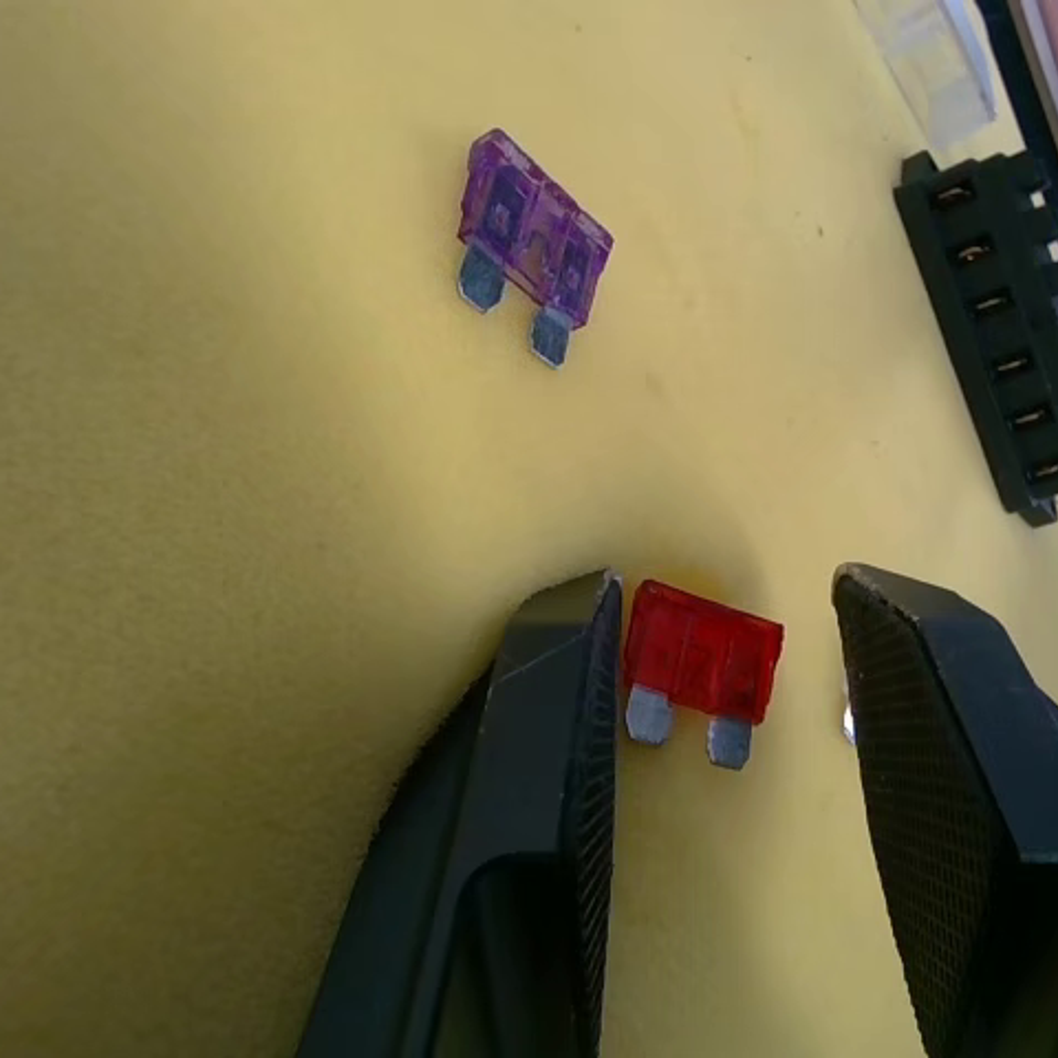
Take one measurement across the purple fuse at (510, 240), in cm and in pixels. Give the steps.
True span ~ 2.0 cm
Opposite edges: (463, 196), (590, 315)
Span in the image = sqrt((590 - 463)**2 + (315 - 196)**2) = 174 px
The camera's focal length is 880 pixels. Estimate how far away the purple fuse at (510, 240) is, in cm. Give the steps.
Depth = focal length * true span / span in the image = 880 * 2.0 / 174 = 10.1 cm
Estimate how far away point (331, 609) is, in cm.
7.2
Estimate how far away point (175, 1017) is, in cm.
5.7
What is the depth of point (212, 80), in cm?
7.7
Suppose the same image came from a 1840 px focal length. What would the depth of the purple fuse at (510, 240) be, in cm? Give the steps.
Depth = focal length * true span / span in the image = 1840 * 2.0 / 174 = 21.1 cm
